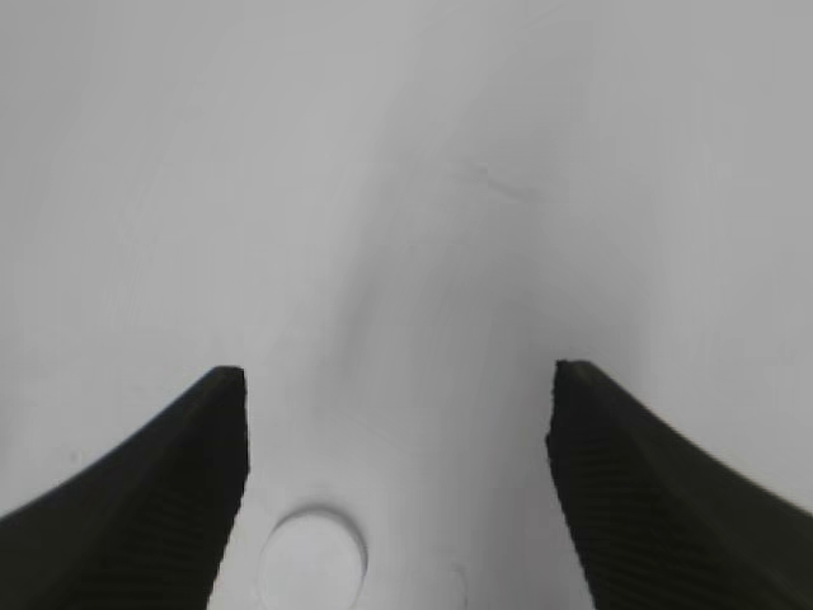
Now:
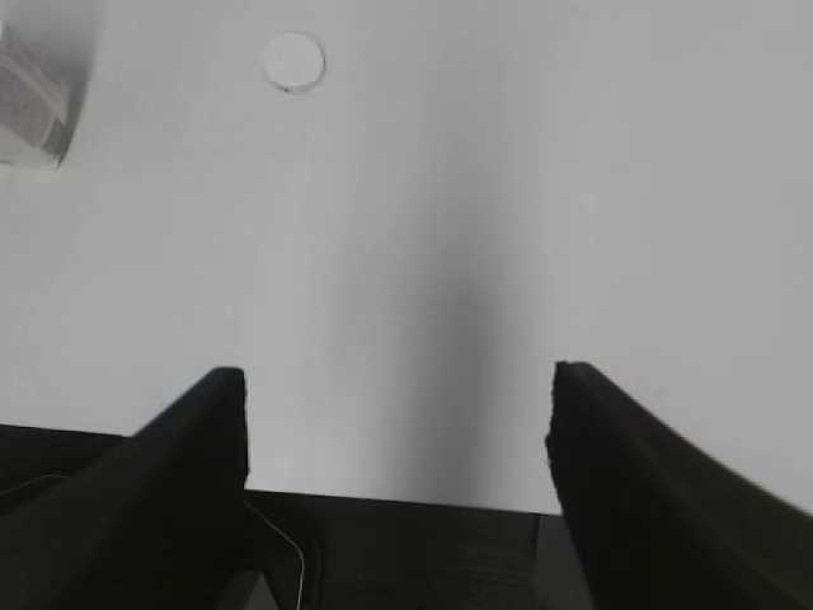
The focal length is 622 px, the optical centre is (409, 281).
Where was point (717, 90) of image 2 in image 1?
out of view
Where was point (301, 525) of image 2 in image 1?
out of view
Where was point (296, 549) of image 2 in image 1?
out of view
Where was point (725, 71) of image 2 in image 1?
out of view
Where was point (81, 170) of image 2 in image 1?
out of view
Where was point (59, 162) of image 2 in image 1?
out of view
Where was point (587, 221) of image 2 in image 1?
out of view
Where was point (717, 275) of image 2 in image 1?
out of view
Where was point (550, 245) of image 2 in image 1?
out of view
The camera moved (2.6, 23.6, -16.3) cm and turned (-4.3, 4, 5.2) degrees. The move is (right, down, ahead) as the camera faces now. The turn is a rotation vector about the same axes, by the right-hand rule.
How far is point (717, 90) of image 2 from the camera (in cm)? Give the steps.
Match in image 1: out of view, so can't triangulate
Depth by eye ≈ 42.5 cm
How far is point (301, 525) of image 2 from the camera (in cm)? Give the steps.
Match in image 1: out of view, so can't triangulate
Depth by eye ≈ 105.9 cm
